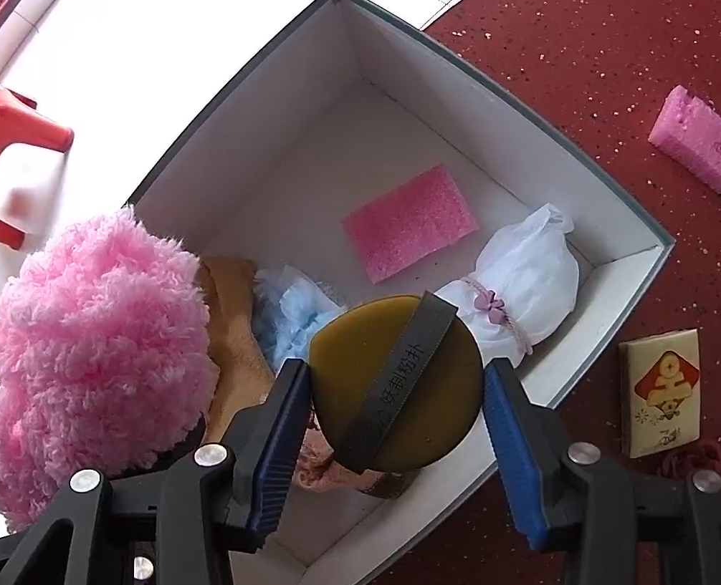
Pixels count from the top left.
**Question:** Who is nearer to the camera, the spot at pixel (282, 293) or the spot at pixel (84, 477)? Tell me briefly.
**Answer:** The closer one is the spot at pixel (84, 477).

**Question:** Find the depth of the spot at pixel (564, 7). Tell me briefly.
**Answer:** About 0.251 metres.

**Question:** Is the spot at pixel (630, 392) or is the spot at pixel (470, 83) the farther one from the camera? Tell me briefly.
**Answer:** My answer is the spot at pixel (630, 392).

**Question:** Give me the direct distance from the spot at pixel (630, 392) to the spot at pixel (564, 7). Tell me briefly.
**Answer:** Somewhere around 0.274 metres.

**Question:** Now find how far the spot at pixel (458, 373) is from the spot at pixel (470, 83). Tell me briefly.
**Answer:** roughly 0.130 metres

